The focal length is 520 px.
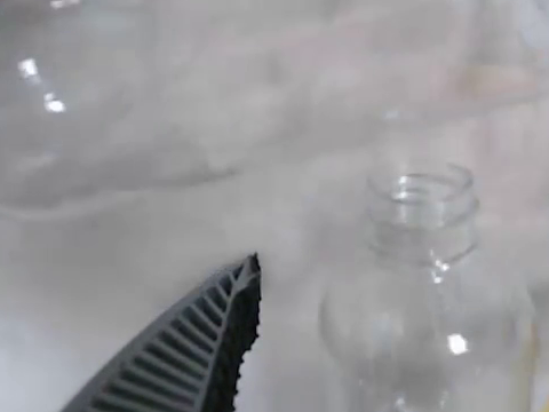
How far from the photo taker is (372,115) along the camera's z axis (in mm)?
113

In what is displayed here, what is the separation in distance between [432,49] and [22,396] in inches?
5.51

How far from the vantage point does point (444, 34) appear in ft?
0.347

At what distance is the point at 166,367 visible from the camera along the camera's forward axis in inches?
3.76

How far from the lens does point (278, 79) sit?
0.112 metres

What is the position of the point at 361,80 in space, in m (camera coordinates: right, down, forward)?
(0.019, -0.027, 0.111)

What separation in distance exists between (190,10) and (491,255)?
0.289 feet

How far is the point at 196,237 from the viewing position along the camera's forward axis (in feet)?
0.418

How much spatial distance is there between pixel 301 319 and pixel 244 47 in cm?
7.0

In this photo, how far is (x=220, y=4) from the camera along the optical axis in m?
0.106

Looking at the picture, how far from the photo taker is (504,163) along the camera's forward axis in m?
0.116

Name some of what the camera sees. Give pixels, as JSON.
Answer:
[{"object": "clear capless bottle", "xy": [426, 319]}]

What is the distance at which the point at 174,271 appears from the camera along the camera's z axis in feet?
0.430

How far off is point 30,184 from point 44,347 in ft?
0.151

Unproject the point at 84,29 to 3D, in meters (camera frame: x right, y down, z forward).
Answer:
(-0.040, -0.037, 0.110)
